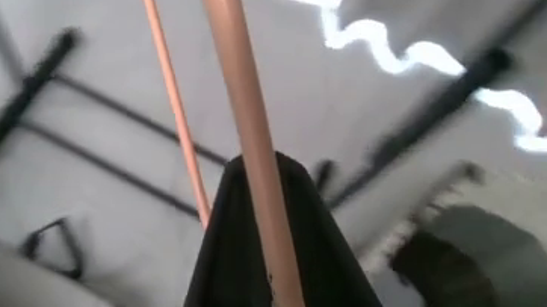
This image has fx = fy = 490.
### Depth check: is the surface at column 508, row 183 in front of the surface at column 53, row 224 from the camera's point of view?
yes

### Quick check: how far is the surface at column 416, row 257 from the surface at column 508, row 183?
36 cm

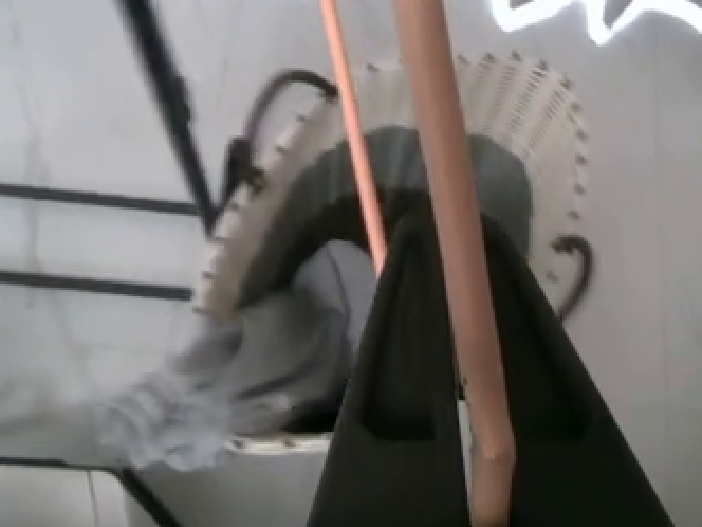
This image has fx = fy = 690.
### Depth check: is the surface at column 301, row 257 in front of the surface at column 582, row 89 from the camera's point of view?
yes

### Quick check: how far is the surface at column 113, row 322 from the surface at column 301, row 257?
31 cm

